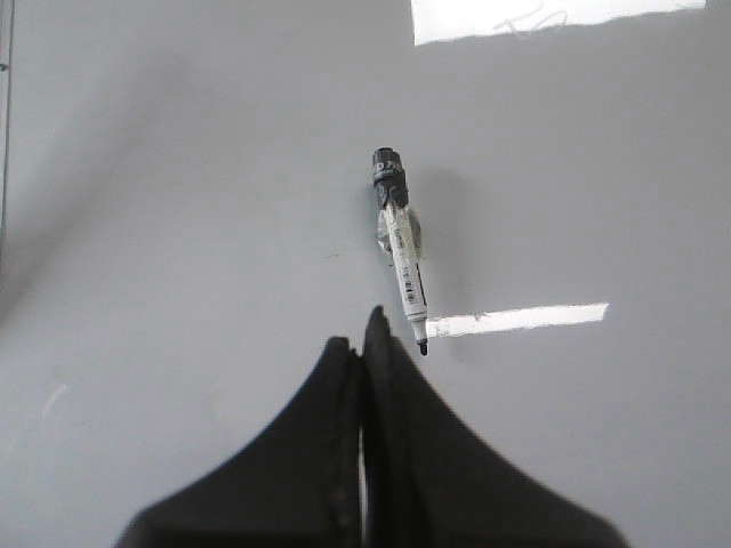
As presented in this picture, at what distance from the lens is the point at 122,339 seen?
0.376 metres

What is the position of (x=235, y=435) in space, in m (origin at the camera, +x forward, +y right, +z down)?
(0.358, -0.083, 0.119)

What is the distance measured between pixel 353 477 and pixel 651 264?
13.74 inches

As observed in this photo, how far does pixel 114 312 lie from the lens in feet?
1.248

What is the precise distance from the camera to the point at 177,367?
370 millimetres

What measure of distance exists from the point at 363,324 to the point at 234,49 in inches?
8.94

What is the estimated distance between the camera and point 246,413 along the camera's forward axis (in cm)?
36.1

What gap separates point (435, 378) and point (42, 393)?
10.13 inches

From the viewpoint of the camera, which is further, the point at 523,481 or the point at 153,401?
the point at 153,401

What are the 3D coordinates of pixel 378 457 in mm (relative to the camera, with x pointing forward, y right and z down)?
(94, 2, 35)

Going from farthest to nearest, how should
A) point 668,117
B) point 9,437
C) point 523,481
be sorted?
point 668,117, point 9,437, point 523,481

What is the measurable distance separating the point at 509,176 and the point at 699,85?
0.149 m

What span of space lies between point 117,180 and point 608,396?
0.360 m

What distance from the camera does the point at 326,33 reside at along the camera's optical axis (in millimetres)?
420

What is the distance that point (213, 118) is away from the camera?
409 millimetres

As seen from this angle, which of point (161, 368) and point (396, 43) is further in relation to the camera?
point (396, 43)

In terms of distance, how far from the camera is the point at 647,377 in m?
0.352

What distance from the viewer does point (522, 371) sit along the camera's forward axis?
0.357 metres

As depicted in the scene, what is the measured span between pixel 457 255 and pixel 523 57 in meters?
0.155

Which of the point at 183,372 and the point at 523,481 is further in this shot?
the point at 183,372

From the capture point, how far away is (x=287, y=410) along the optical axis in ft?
0.292

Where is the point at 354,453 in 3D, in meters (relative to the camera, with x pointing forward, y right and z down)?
(0.081, -0.002, 0.029)

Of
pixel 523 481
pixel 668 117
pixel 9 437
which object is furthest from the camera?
pixel 668 117
